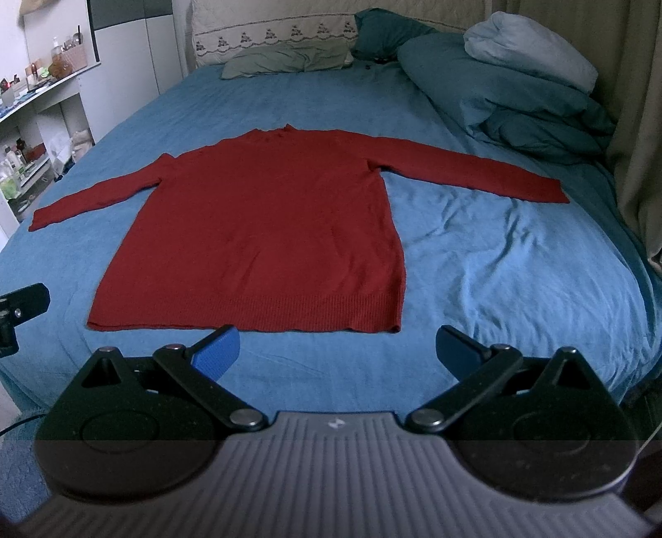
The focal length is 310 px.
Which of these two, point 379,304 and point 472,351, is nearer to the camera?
point 472,351

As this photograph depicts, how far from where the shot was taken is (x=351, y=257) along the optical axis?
38.1 cm

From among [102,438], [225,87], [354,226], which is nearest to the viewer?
[102,438]

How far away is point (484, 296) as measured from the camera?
356mm

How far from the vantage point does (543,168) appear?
63.0cm

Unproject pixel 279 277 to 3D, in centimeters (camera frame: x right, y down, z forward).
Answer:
(-6.6, 1.5, 34.3)

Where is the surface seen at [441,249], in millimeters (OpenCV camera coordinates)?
(148, -21, 423)

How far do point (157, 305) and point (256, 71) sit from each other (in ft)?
4.746

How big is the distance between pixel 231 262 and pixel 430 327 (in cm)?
24.0

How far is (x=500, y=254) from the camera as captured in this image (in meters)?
0.416

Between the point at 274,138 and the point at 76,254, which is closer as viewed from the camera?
the point at 76,254

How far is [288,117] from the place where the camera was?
0.815 metres

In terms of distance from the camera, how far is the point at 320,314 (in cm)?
31.4

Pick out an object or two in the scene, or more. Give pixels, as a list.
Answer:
- curtain [637,123]

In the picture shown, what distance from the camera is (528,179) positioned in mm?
571

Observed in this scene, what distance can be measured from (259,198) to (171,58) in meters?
1.873

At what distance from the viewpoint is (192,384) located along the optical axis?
0.070 meters

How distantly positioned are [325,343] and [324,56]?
1.516 m
